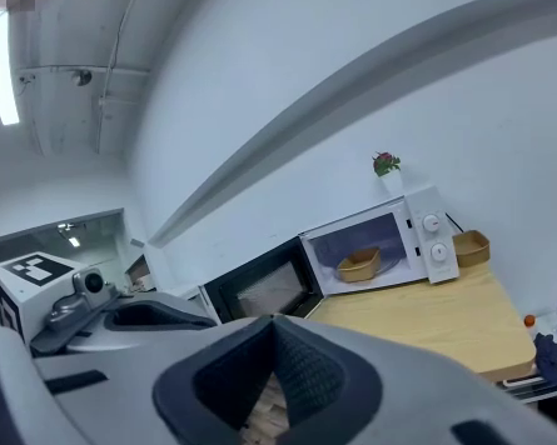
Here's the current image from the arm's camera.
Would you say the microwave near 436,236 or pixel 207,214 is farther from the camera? pixel 207,214
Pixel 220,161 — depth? approx. 105.5cm
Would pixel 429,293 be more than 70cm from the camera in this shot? no
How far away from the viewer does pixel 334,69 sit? approx. 58.1cm
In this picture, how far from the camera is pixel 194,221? approx. 170.4cm
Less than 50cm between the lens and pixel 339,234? no
